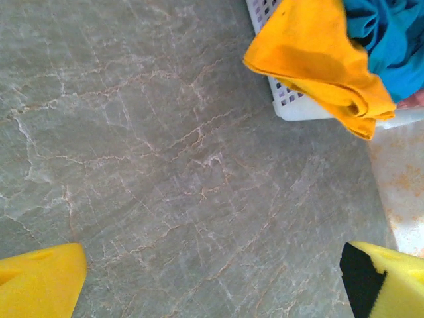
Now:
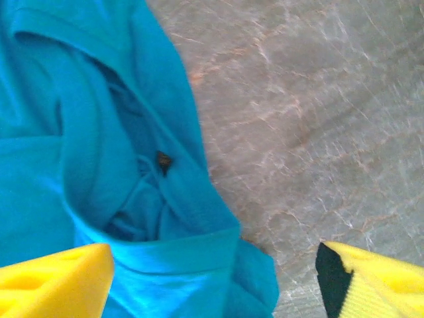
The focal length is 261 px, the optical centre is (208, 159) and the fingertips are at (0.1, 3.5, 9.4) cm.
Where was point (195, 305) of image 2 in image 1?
out of view
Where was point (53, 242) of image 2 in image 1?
out of view
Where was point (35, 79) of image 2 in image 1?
out of view
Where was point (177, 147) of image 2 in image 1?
out of view
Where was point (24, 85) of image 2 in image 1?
out of view
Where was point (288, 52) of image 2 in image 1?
[61, 132]
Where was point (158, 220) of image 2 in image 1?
out of view
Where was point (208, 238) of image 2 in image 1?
out of view
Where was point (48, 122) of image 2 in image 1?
out of view
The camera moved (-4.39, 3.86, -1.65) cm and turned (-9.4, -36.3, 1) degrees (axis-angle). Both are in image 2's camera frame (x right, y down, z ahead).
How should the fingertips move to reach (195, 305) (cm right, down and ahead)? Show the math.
Same point in image 1: out of view, so can't triangulate
Depth ~ 12.5 cm
Right of the camera = (x - centre x) * depth / focal length = (195 - 208) * 12.5 / 261 = -0.6 cm
Down from the camera = (y - centre y) * depth / focal length = (305 - 159) * 12.5 / 261 = 7.0 cm
Offset = (right, down, depth) - fingertips = (-0.6, 7.0, 12.5) - (0.1, 3.5, 9.4) = (-0.7, 3.5, 3.1) cm
Between the fingers? no
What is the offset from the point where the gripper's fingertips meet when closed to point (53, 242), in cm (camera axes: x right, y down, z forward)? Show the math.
Same point in image 1: out of view, so can't triangulate
Depth ~ 17.3 cm
Right of the camera ~ -10.4 cm
Down from the camera ~ 5.6 cm
Offset = (right, down, depth) - fingertips = (-10.4, 5.6, 17.3) - (0.1, 3.5, 9.4) = (-10.5, 2.1, 7.9) cm
Between the fingers? no
